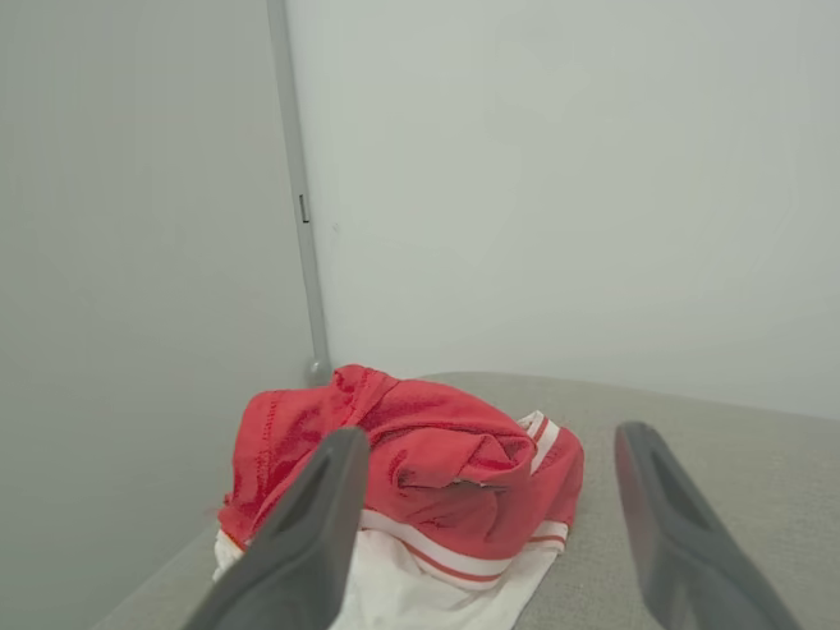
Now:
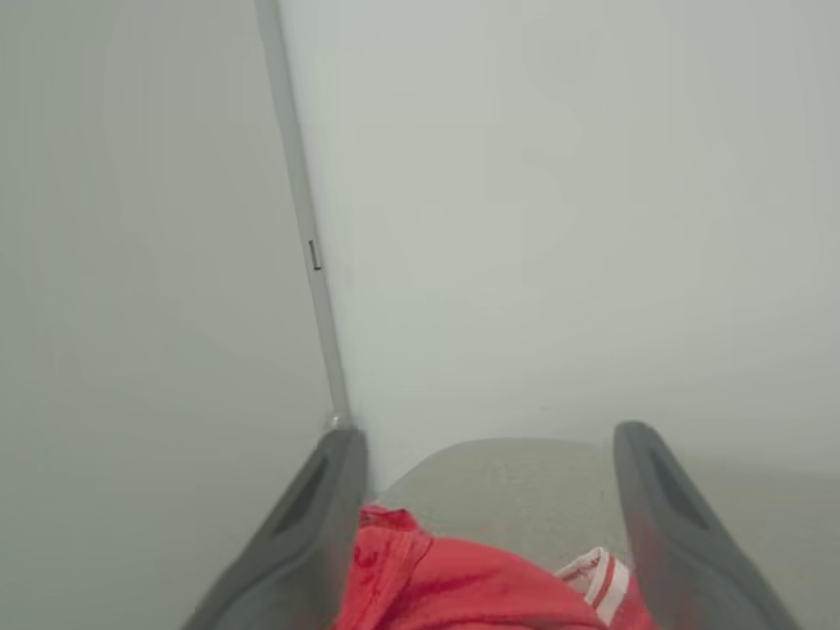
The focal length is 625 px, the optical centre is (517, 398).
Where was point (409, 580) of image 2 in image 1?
[380, 402]
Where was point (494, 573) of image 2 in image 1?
[447, 399]
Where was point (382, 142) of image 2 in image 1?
[372, 105]
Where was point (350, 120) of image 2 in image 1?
[343, 84]
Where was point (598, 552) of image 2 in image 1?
[537, 414]
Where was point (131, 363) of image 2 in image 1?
[134, 284]
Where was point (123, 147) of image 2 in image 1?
[139, 88]
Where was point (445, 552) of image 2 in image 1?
[410, 387]
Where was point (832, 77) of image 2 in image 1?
[766, 63]
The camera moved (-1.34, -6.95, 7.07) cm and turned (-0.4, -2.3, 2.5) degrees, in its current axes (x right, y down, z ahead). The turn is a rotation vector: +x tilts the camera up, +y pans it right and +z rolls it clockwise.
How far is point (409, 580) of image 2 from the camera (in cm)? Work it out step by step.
In image 1: (380, 402)
Lens distortion: small
With the camera's turn undone = (380, 402) rotated by (0.4, 2.3, -2.5) degrees = (406, 403)
Disparity in y = 403 - 580 = -177 px
Pixels from centre = 403 - 398 = 5 px
Depth = (focal length * move down - pixels from centre * move ahead) / disparity = (625 * (-6.95) - 5 * 7.07) / (-177) = (-4343.75 - 35.35) / (-177) = -4379.1 / (-177) = 24.7 cm
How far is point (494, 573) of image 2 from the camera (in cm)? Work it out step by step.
In image 1: (447, 399)
Lens distortion: small
With the camera's turn undone = (447, 399) rotated by (0.4, 2.3, -2.5) degrees = (472, 397)
Disparity in y = 397 - 573 = -176 px
Pixels from centre = 397 - 398 = -1 px
Depth = (focal length * move down - pixels from centre * move ahead) / disparity = (625 * (-6.95) - (-1) * 7.07) / (-176) = (-4343.75 - (-7.07)) / (-176) = -4336.68 / (-176) = 24.6 cm
